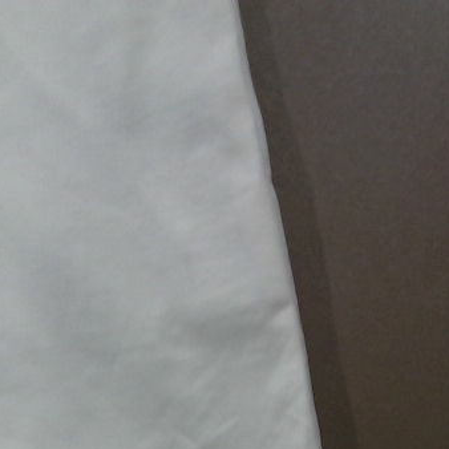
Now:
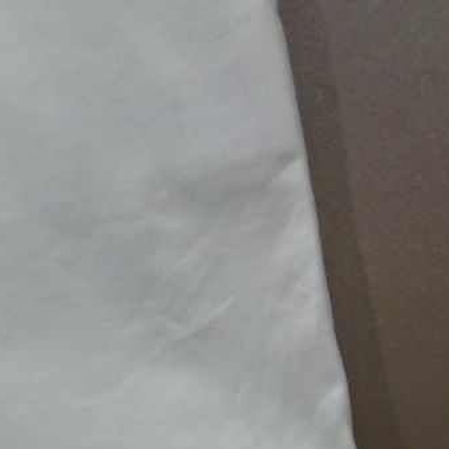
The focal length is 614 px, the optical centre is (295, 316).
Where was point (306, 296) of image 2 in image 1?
[297, 418]
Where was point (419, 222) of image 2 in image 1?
[391, 356]
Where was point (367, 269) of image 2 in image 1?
[348, 394]
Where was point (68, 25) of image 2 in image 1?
[95, 185]
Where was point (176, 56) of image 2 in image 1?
[186, 213]
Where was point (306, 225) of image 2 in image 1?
[296, 356]
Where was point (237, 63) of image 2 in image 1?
[237, 219]
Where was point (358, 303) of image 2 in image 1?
[341, 424]
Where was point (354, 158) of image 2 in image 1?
[336, 301]
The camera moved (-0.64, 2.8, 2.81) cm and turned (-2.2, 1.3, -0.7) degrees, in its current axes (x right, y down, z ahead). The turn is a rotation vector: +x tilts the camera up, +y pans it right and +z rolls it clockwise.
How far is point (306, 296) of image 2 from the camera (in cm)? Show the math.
In image 1: (297, 418)
Lens distortion: small
Without the rotation = (297, 418) rotated by (2.2, -1.3, 0.7) degrees = (282, 394)
Parallax in y = 394 - 296 = 98 px
Pixels from centre = 394 - 316 = 78 px
Depth = (focal length * move down - pixels from centre * move ahead) / parallax = (614 * 2.8 - 78 * 2.81) / 98 = (1719.2 - 219.18) / 98 = 1500.02 / 98 = 15.3 cm
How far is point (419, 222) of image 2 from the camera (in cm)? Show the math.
In image 1: (391, 356)
Lens distortion: small
Without the rotation = (391, 356) rotated by (2.2, -1.3, 0.7) degrees = (376, 333)
Parallax in y = 333 - 222 = 111 px
Pixels from centre = 333 - 316 = 17 px
Depth = (focal length * move down - pixels from centre * move ahead) / parallax = (614 * 2.8 - 17 * 2.81) / 111 = (1719.2 - 47.77) / 111 = 1671.43 / 111 = 15.1 cm
